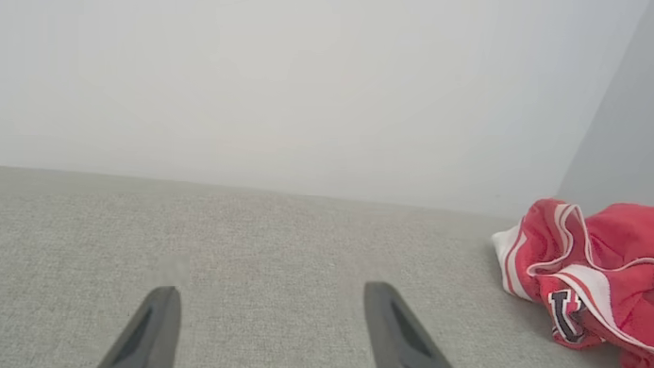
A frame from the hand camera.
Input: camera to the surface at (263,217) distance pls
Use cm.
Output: 42.7 cm
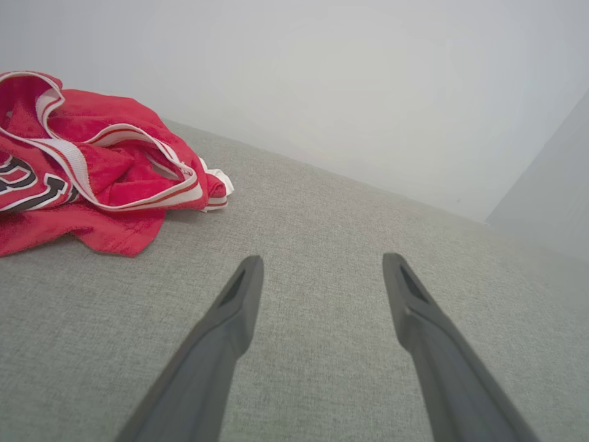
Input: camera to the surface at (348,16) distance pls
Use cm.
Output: 49.7 cm
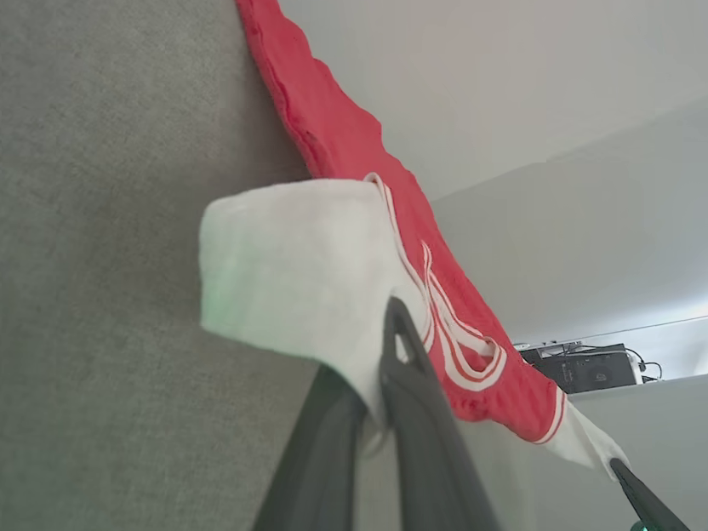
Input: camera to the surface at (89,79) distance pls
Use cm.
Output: 17.8 cm
